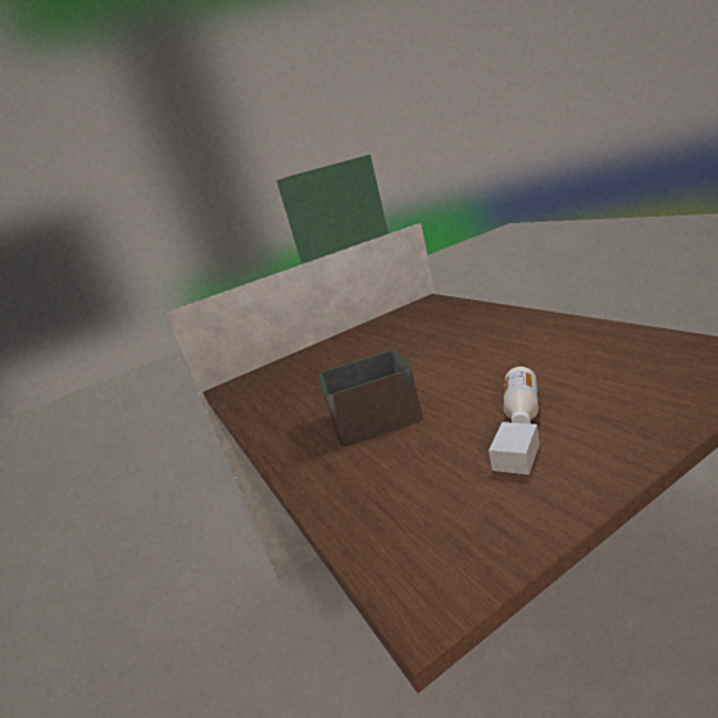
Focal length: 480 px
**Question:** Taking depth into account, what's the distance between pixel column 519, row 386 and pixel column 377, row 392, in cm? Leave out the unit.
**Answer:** 26

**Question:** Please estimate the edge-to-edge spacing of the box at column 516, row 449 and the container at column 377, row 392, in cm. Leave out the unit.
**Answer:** 18

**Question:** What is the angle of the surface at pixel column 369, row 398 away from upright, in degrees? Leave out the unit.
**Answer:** 0

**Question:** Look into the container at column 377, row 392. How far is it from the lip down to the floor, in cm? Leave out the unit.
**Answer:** 11

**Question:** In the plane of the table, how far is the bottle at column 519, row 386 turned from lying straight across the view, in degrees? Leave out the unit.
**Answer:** 73

